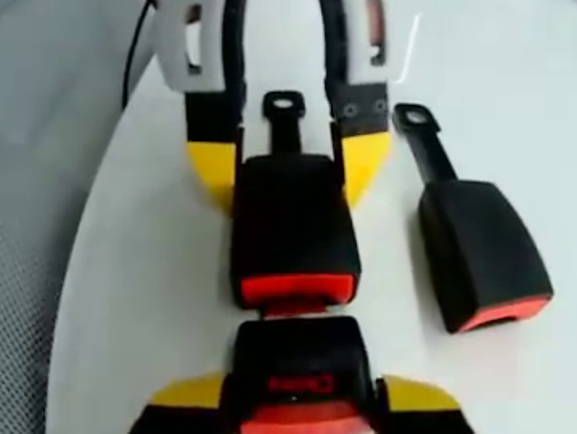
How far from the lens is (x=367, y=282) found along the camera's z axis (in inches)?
5.89

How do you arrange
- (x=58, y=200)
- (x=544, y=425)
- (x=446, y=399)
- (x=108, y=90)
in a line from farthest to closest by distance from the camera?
(x=108, y=90) → (x=58, y=200) → (x=544, y=425) → (x=446, y=399)

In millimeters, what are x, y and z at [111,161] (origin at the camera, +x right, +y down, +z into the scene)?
(-113, -36, 195)

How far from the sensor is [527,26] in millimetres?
384

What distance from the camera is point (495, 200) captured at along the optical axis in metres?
0.146

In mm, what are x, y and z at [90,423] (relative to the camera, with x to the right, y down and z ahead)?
(-87, 89, 109)

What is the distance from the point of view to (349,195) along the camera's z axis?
155 millimetres

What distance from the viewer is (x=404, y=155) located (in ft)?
0.643

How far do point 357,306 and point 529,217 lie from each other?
126mm

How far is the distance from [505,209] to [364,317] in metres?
0.086

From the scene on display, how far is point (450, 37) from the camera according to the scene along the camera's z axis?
0.306m

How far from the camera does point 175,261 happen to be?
15.6 cm

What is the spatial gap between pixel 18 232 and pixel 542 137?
0.377 m

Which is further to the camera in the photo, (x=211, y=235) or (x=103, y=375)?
(x=211, y=235)

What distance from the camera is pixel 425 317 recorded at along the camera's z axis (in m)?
0.139

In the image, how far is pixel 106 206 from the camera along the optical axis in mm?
175

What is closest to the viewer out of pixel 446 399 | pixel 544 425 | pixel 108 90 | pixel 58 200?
pixel 446 399

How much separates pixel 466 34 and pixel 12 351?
0.493m

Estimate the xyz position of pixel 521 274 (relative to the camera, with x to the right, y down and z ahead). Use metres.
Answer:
(0.099, 0.023, 0.119)

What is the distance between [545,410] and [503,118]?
21.4cm

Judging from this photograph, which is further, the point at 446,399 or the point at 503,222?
the point at 503,222

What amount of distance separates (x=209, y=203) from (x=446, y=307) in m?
0.126

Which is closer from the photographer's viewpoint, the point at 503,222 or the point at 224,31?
the point at 224,31
